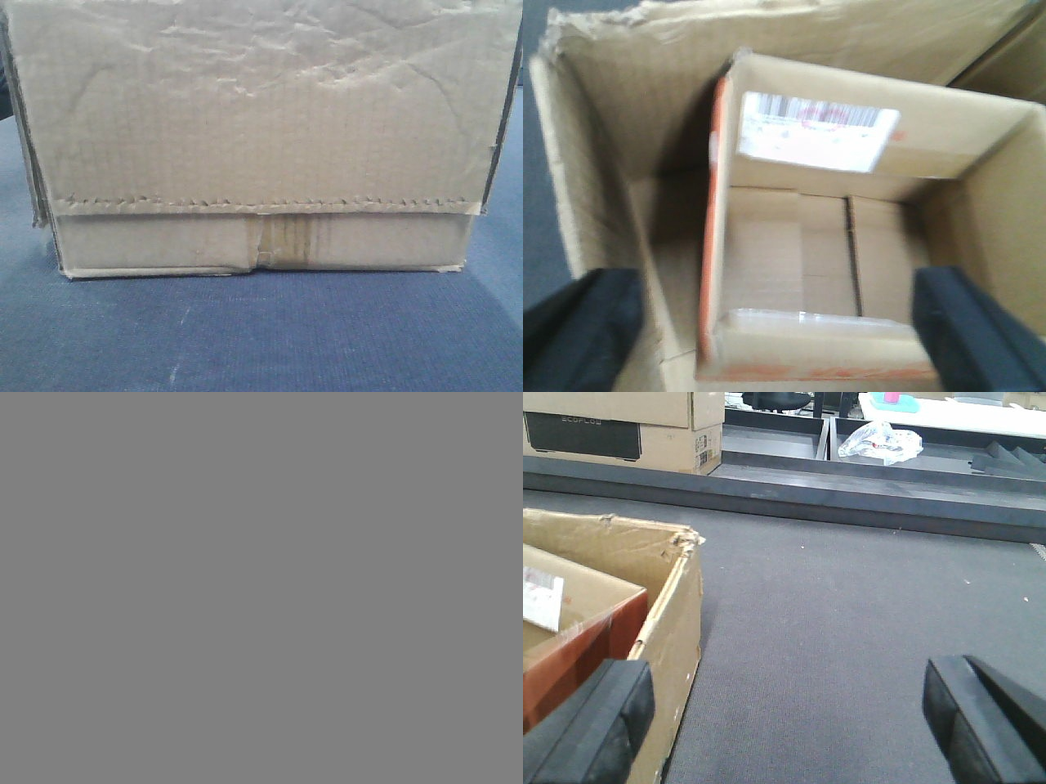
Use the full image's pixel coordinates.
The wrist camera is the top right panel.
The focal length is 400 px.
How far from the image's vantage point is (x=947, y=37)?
0.811ft

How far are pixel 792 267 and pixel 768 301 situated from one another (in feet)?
0.108

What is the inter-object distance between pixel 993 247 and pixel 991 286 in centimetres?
2.8

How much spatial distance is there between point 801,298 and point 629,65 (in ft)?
0.691

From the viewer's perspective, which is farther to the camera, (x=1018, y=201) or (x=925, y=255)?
(x=925, y=255)

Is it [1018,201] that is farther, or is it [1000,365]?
[1018,201]

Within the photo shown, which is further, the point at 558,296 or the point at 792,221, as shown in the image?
the point at 792,221

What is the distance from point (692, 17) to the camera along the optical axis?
175 mm

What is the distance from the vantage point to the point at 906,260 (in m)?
0.354

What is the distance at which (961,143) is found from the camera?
27.7 cm

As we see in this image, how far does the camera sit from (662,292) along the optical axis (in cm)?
29.3

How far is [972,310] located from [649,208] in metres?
0.271

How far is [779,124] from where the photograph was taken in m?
0.245

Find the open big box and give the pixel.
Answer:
(596,163)

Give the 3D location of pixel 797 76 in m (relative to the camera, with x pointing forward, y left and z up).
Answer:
(0.217, -0.013, 0.055)

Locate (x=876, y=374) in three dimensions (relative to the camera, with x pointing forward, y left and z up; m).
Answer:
(0.207, -0.051, -0.100)

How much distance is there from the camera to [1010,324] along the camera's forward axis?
75 mm

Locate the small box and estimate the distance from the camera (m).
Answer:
(800,245), 0.340 m

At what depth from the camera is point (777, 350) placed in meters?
0.165
